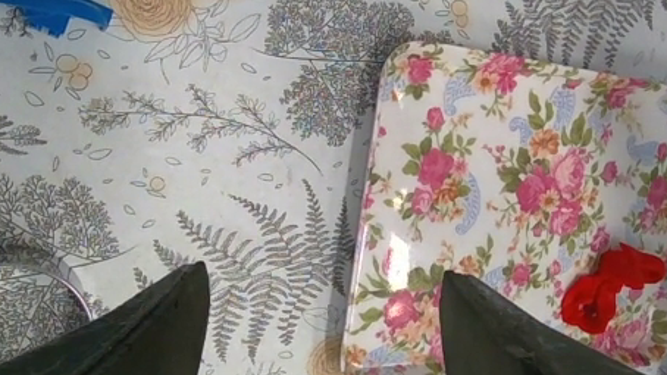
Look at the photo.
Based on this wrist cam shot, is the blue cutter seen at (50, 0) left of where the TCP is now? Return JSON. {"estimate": true}
